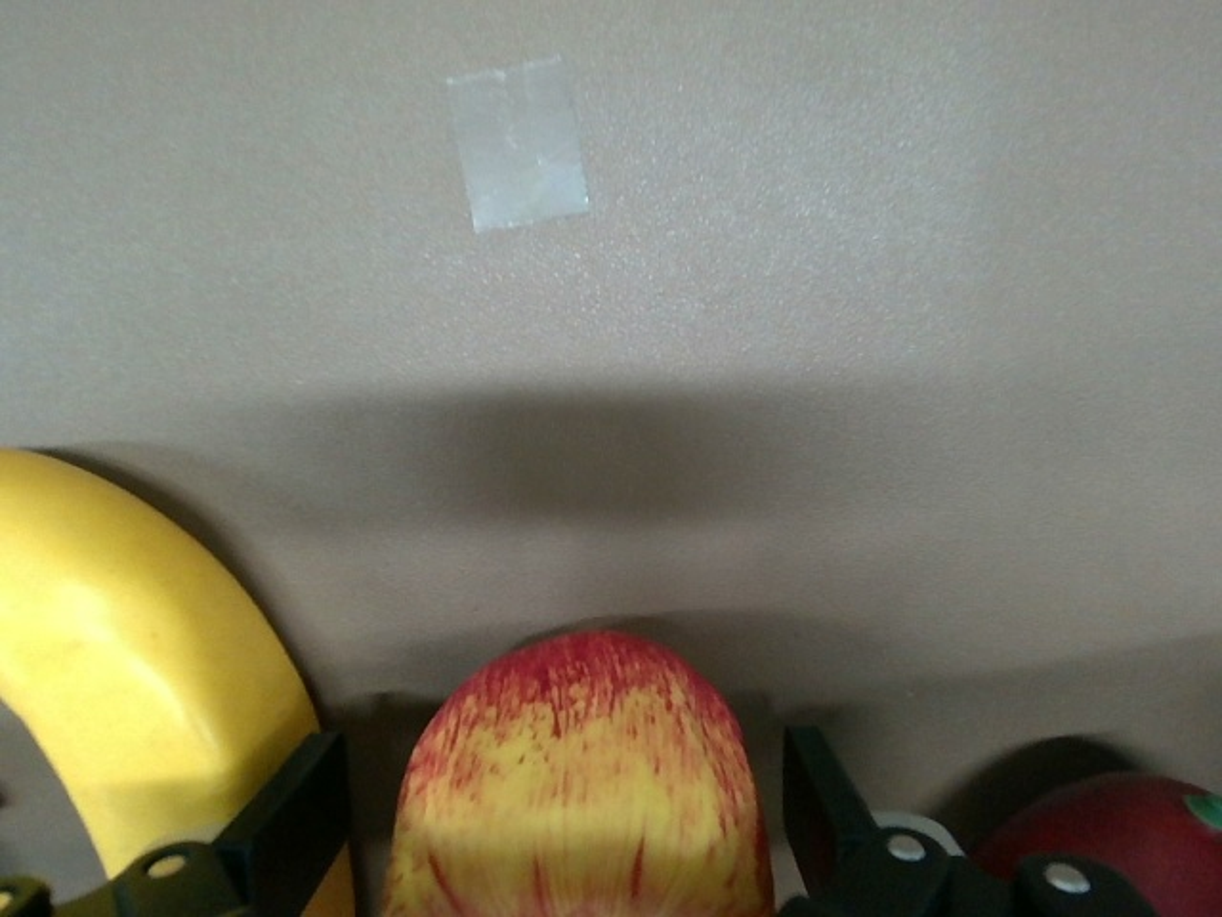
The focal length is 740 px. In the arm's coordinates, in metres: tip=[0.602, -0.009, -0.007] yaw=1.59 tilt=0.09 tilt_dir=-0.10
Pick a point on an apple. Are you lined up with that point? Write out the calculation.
Apple: at (579, 784)
Where the gripper would land: (571, 741)
Error right in the picture ~ 0.005 m
Error up in the picture ~ 0.026 m (measured parallel to the ground, though from here the point appears below the landing spot)
Picture right, in the arm's axes = (cos(yaw), sin(yaw)) = (cos(1.59), sin(1.59)) = (-0.019, 1.000)
Picture up, in the arm's axes = (-sin(yaw), cos(yaw)) = (-1.000, -0.019)
Move = error right * picture right + error up * picture up = 0.005 * (-0.019, 1.000) + 0.026 * (-1.000, -0.019) = (-0.026, 0.005) m
Target = tip + move = (0.602, -0.009) + (-0.026, 0.005) = (0.576, -0.004) m
Length of the move = sqrt((-0.026)**2 + 0.005**2) = 0.026 m
Lined up (within 0.02 m)? 0.026 >= 0.02, so no
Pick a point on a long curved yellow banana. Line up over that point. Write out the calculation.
Long curved yellow banana: at (155, 686)
Where the gripper would land: (571, 741)
Error right in the picture ~ -0.069 m
Error up in the picture ~ 0.031 m
Picture right, in the arm's axes = (cos(yaw), sin(yaw)) = (cos(1.59), sin(1.59)) = (-0.019, 1.000)
Picture up, in the arm's axes = (-sin(yaw), cos(yaw)) = (-1.000, -0.019)
Move = error right * picture right + error up * picture up = -0.069 * (-0.019, 1.000) + 0.031 * (-1.000, -0.019) = (-0.030, -0.070) m
Target = tip + move = (0.602, -0.009) + (-0.030, -0.070) = (0.572, -0.079) m
Length of the move = sqrt((-0.030)**2 + (-0.070)**2) = 0.076 m
Already lined up (within 0.02 m)? 0.076 >= 0.02, so no
